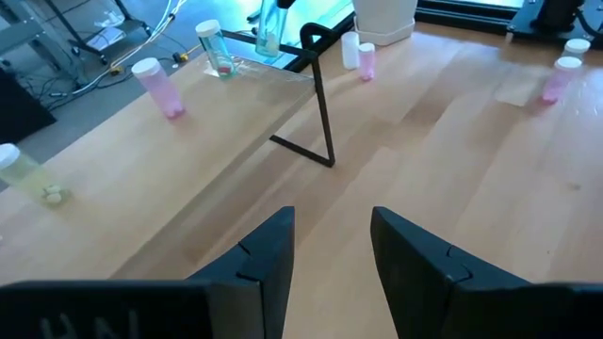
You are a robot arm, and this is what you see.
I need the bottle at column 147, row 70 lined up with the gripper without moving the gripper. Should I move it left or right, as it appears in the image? right
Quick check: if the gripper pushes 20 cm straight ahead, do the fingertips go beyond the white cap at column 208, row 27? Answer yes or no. no
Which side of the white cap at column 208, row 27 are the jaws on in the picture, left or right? right
